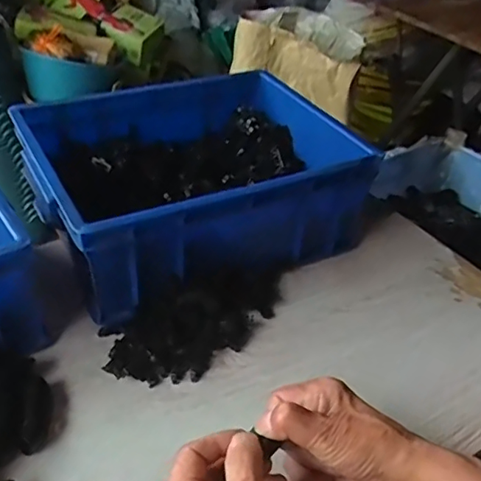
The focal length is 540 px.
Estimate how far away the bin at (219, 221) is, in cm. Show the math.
Edges: (48, 224), (346, 128)
Physical size ≈ 36.3 cm
Size in pixels = √((346 − 48)² + (224 − 128)²) = 313 px
Depth = focal length × physical size / size in pixels = 540 × 36.3 / 313 = 62.6 cm
